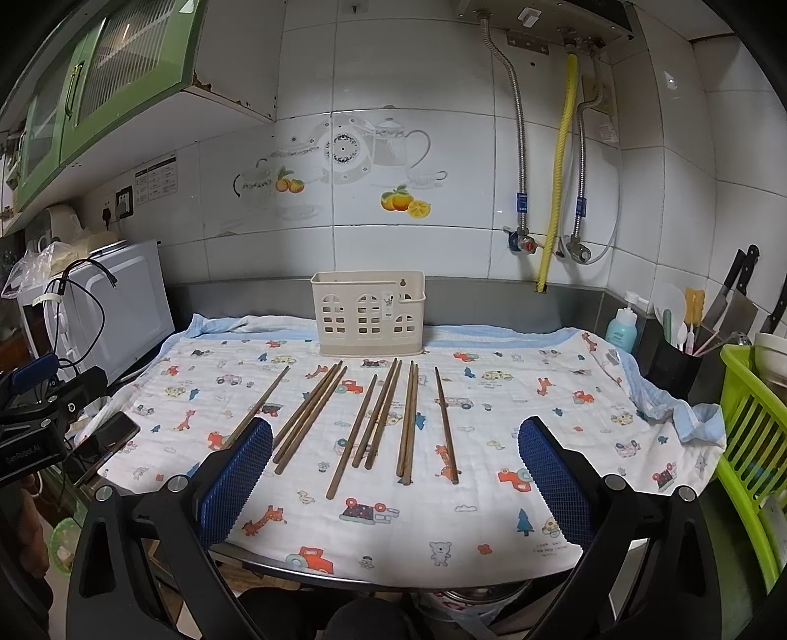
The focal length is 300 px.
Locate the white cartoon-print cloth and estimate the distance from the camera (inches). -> (541, 394), 17.1 inches
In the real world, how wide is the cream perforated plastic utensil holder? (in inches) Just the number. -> 7.3
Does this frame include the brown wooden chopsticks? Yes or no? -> yes
